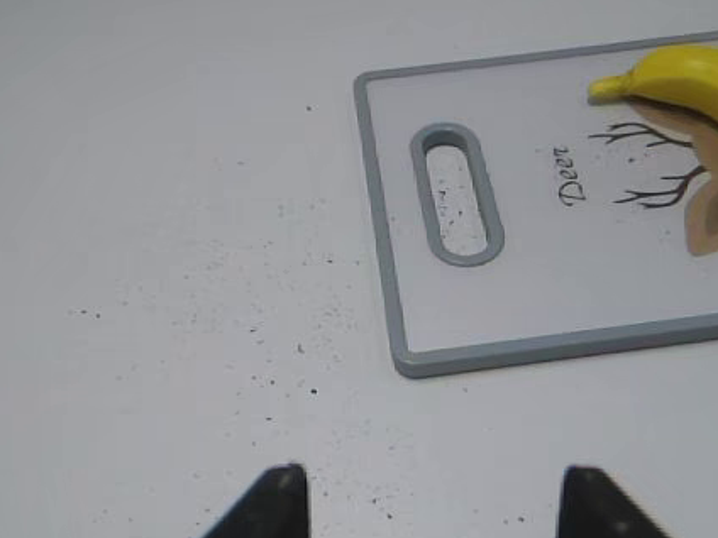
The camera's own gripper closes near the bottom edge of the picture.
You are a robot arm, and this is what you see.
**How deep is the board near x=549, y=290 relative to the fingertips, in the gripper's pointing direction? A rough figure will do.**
29 centimeters

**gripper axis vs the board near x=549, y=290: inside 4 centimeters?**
No

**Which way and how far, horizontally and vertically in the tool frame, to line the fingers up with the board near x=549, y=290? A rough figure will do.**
6 centimeters right, then 6 centimeters down

